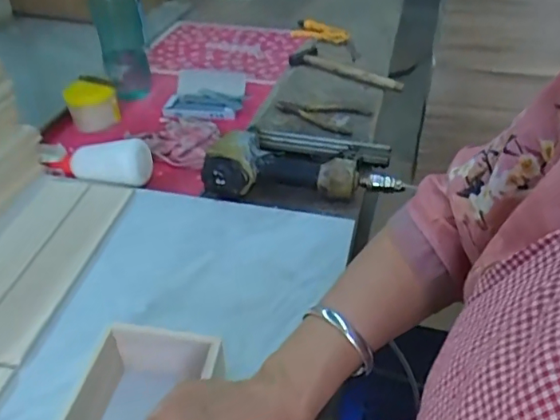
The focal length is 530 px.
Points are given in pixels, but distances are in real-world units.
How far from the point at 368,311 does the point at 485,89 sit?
767 mm

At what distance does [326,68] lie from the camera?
1047mm

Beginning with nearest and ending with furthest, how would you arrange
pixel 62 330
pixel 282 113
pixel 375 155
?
pixel 62 330 < pixel 375 155 < pixel 282 113

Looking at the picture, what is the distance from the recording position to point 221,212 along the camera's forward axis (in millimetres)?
650

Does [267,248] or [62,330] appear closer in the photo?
[62,330]

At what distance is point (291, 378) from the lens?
0.36m

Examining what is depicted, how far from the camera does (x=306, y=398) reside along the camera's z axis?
0.35 metres

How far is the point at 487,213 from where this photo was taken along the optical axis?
0.35m

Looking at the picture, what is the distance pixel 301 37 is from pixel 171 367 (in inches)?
35.05

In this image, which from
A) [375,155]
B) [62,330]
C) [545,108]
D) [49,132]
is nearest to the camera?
[545,108]

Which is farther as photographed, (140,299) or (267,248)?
(267,248)

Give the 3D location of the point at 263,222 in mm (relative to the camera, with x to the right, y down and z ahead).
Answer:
(-20, 15, 646)

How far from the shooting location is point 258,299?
53.8cm

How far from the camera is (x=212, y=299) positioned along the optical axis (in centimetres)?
54.1

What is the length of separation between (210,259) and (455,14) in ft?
2.07

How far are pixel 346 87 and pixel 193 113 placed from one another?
0.923 ft

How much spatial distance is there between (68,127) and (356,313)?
25.37 inches

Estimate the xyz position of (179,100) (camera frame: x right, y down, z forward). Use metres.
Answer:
(-0.175, -0.192, 0.929)

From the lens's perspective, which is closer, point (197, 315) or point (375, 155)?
point (197, 315)

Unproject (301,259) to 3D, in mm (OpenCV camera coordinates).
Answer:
(24, 55, 591)

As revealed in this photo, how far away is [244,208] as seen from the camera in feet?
2.18

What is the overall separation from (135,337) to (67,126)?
1.716 ft

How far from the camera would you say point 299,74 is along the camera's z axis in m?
1.02
